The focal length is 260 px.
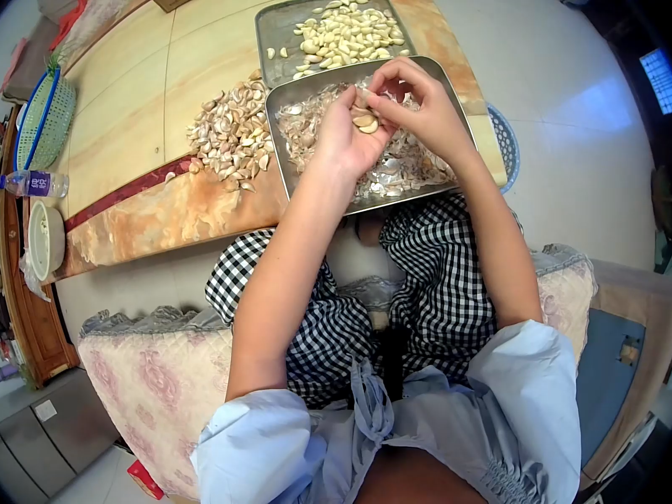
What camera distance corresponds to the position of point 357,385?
11.18 inches

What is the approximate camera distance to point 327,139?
0.21 metres

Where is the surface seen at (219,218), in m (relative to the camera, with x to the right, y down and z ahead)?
(-0.174, -0.050, 0.356)

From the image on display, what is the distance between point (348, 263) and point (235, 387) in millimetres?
641

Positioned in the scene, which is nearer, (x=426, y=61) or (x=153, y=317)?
(x=426, y=61)

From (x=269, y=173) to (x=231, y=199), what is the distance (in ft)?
0.23

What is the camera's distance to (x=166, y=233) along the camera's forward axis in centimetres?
36.2

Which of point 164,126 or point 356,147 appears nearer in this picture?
point 356,147

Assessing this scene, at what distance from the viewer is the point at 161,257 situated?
2.867ft

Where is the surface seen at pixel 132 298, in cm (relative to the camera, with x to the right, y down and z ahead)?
(-91.2, 21.8, 88.5)

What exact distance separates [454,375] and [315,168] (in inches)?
14.42

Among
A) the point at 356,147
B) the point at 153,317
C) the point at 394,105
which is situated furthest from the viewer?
the point at 153,317

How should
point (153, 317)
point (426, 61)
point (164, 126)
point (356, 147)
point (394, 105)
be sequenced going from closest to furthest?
point (394, 105) < point (356, 147) < point (426, 61) < point (164, 126) < point (153, 317)

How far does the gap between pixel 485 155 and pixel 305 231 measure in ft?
1.00

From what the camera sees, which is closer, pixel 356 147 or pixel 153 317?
pixel 356 147

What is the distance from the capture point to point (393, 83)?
22.2 centimetres

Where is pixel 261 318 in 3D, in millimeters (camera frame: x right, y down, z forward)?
(-71, 65, 237)

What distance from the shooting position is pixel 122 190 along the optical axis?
36.7 centimetres

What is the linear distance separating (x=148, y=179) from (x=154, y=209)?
0.190ft

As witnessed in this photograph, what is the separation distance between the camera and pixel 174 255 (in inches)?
34.25

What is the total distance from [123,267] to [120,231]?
702 mm

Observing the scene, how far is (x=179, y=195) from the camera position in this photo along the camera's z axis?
1.173ft

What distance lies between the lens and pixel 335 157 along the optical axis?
0.709 ft
